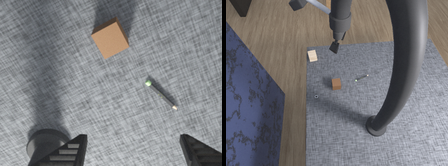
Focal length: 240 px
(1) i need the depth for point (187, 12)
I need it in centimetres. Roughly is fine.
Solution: I'd estimate 39 centimeters.
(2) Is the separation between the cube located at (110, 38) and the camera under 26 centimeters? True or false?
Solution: false
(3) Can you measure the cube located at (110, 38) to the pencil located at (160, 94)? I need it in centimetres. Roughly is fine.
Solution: Estimated: 15 centimeters.
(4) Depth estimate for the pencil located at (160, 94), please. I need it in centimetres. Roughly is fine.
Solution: The pencil located at (160, 94) sits about 44 centimeters away.
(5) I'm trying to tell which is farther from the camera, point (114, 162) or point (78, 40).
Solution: The more distant is point (114, 162).
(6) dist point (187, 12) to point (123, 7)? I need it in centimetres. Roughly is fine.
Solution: 10 centimeters or so.
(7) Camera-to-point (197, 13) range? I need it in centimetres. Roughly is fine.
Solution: It's about 39 centimeters away.
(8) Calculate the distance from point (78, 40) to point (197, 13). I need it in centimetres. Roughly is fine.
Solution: I'd say 20 centimeters.
